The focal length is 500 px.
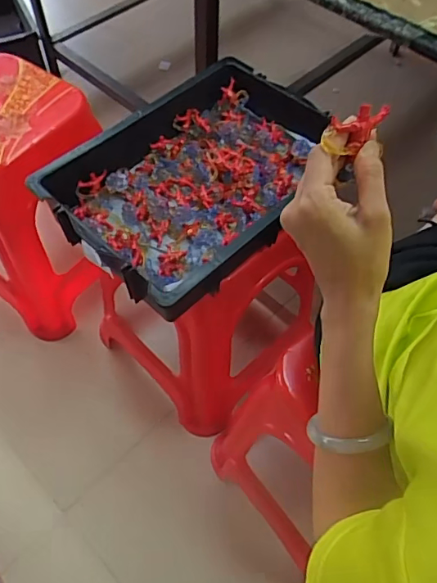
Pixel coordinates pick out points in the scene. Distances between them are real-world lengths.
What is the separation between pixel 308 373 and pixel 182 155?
1.458 feet

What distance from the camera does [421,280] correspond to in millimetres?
524

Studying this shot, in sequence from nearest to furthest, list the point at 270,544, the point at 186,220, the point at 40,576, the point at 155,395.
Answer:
the point at 186,220
the point at 40,576
the point at 270,544
the point at 155,395

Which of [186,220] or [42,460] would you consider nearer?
[186,220]

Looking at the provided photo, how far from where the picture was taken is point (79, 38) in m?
1.83

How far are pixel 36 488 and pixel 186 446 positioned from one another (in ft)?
1.11

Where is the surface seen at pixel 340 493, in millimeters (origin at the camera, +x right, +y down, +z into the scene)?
(90, 148, 367)

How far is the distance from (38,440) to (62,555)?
0.25 meters

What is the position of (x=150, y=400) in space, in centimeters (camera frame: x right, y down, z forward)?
(-16.5, 26.4, 119.7)

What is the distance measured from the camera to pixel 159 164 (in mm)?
861

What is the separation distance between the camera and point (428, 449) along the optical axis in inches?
9.51

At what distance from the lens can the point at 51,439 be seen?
1.14m

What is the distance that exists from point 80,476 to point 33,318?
38.4cm

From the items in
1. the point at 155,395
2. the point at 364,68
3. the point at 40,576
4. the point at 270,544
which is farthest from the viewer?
the point at 364,68

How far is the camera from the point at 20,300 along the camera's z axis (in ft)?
3.74

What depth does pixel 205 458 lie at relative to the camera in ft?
3.82

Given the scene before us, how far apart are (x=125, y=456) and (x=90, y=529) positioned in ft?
0.54

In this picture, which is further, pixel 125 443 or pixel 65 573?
pixel 125 443

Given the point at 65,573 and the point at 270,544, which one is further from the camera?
the point at 270,544

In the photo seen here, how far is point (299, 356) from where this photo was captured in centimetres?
70.3

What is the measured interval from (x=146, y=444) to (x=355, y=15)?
945 millimetres

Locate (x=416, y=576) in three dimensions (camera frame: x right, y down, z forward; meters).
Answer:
(0.071, 0.103, 0.180)

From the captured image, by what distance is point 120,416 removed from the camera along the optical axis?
1.18 meters
